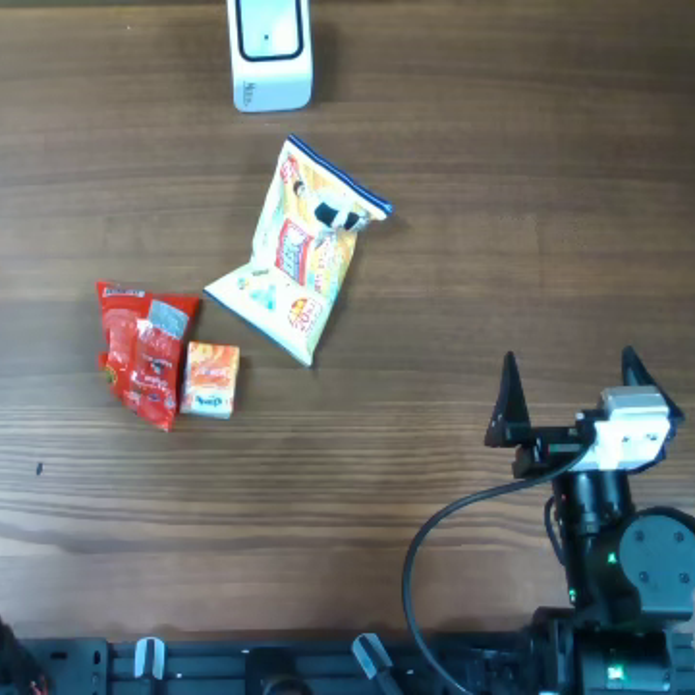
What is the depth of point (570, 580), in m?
0.673
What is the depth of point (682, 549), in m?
0.586
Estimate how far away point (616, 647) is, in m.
0.637
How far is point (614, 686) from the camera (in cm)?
62.3
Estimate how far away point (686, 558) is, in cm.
58.4
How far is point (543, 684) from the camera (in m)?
0.706
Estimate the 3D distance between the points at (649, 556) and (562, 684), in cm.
12.3
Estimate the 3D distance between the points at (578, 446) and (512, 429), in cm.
5.0
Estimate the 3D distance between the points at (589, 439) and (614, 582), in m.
0.117
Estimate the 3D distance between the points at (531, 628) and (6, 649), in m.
0.422
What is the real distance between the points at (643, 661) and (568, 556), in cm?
8.7
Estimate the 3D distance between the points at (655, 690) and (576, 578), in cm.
9.0
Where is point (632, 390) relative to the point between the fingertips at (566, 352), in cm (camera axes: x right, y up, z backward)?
5.3, -3.2, 0.5
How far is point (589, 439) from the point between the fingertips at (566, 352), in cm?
9.1
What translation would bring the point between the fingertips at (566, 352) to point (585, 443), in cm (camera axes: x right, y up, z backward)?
-0.9, -7.0, 6.3
